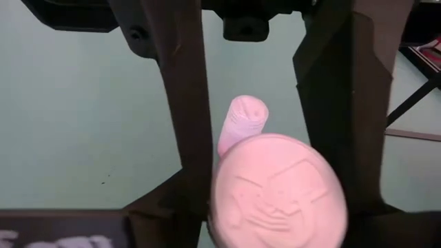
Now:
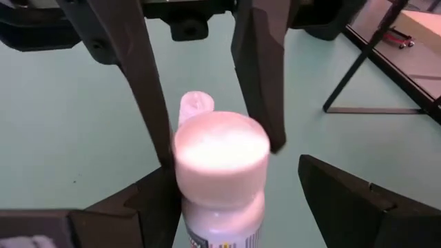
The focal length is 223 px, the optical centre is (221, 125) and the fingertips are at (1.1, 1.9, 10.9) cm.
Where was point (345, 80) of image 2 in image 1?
[411, 103]
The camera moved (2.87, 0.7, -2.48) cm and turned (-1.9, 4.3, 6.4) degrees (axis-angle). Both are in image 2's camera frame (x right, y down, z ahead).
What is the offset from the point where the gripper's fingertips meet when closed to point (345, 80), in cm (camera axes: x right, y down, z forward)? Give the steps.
Match in image 1: (411, 103)
Lens distortion: small
With the camera's turn undone = (411, 103) rotated by (1.9, -4.3, -6.4) degrees = (381, 78)
Parallax in x = 381 - 345 = 36 px
Pixels from centre = 381 - 221 = 160 px
Depth = (focal length * move right - pixels from centre * move ahead) / parallax = (223 * 2.87 - 160 * (-2.48)) / 36 = (640.01 - (-396.8)) / 36 = 1036.81 / 36 = 28.8 cm
Right of the camera = (x - centre x) * depth / focal length = (345 - 221) * 28.8 / 223 = 16.0 cm
Down from the camera = (y - centre y) * depth / focal length = (80 - 125) * 28.8 / 223 = -5.8 cm
Offset = (right, down, depth) - fingertips = (16.0, -5.8, 28.8) - (1.1, 1.9, 10.9) = (14.9, -7.7, 17.9) cm
Would closing now pinch that exact spot? no
